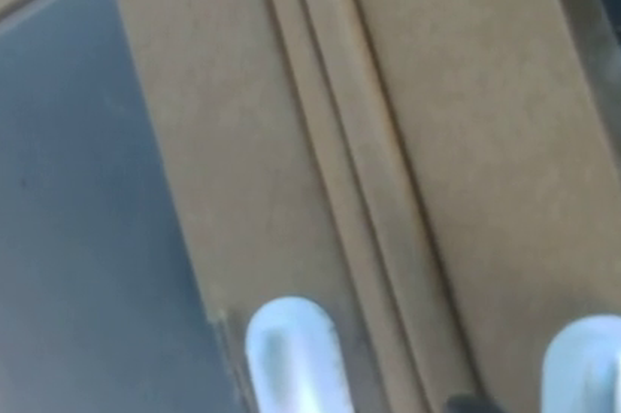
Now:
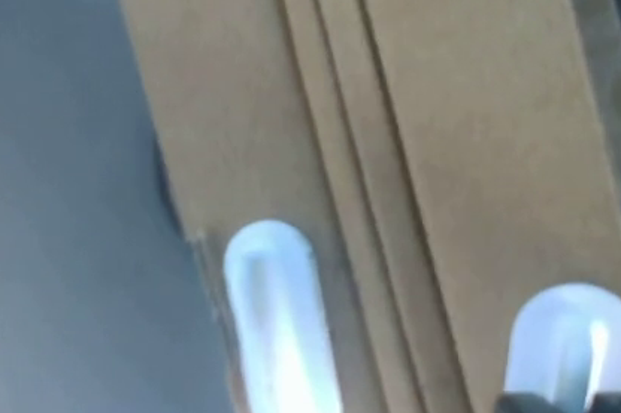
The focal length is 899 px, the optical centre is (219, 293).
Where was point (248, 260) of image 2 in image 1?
[268, 336]
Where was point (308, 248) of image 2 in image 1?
[329, 322]
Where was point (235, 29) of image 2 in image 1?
[247, 115]
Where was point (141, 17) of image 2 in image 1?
[157, 110]
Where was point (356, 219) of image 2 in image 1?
[375, 294]
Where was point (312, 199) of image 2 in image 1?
[331, 275]
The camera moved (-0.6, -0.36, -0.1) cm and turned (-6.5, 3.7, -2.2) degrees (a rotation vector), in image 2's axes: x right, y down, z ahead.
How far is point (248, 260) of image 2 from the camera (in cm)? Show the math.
In image 1: (268, 336)
Lens distortion: small
With the camera's turn undone = (268, 336) rotated by (6.5, -3.7, 2.2) degrees = (210, 235)
Shift in x = 210 − 248 = -38 px
Pixels from centre = 210 − 219 = -9 px
Depth = (focal length × move right − pixels from centre × move ahead) ÷ shift = (899 × (-0.6) − (-9) × (-0.1)) ÷ (-38) = (-539.4 − 0.9) ÷ (-38) = -540.3 ÷ (-38) = 14.2 cm
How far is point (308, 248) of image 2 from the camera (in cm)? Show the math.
In image 1: (329, 322)
Lens distortion: small
With the camera's turn undone = (329, 322) rotated by (6.5, -3.7, 2.2) degrees = (271, 223)
Shift in x = 271 − 308 = -37 px
Pixels from centre = 271 − 219 = 52 px
Depth = (focal length × move right − pixels from centre × move ahead) ÷ shift = (899 × (-0.6) − 52 × (-0.1)) ÷ (-37) = (-539.4 − (-5.2)) ÷ (-37) = -534.2 ÷ (-37) = 14.4 cm
